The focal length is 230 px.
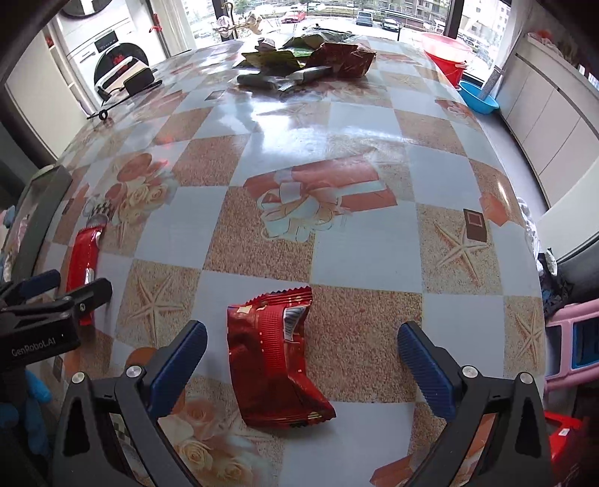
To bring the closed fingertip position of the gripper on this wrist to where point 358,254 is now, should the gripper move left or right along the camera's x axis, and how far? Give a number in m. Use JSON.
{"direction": "right", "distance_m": 0.032}

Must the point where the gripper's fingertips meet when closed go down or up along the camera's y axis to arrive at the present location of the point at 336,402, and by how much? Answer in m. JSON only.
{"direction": "down", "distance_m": 0.037}

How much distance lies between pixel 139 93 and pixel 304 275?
49.2 centimetres

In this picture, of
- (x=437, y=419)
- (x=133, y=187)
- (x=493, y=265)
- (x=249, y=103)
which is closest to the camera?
(x=437, y=419)

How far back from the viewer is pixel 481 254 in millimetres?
122

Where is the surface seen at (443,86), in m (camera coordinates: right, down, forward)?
(0.205, -0.245, 0.219)

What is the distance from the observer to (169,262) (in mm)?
136

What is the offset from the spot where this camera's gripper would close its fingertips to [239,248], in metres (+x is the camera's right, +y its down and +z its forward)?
(-0.039, -0.041, 0.007)

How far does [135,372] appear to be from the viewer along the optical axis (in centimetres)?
6.0

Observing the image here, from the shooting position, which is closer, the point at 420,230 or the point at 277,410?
the point at 277,410

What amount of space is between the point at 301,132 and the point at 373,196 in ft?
0.283

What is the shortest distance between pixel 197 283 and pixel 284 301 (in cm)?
5.9

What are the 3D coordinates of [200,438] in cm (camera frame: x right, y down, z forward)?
(-5.7, 10.2, 8.9)

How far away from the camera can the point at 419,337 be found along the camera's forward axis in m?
0.088

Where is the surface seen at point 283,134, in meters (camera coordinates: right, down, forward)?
(-0.015, -0.102, 0.175)

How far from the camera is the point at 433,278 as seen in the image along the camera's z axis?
120 mm

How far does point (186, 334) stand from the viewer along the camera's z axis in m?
0.090

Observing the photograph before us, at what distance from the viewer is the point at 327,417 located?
8.6 centimetres

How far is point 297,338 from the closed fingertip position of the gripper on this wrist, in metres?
0.029

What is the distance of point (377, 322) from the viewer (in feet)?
0.374

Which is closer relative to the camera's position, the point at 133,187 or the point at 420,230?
the point at 420,230

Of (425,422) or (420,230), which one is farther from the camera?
(420,230)

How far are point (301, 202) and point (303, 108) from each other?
0.117 metres

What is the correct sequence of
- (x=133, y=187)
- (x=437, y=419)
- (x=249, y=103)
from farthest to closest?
(x=249, y=103), (x=133, y=187), (x=437, y=419)

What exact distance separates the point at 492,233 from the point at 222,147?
0.227 m

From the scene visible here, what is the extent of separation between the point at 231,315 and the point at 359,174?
0.404 feet

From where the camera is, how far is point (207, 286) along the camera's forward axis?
0.128 metres
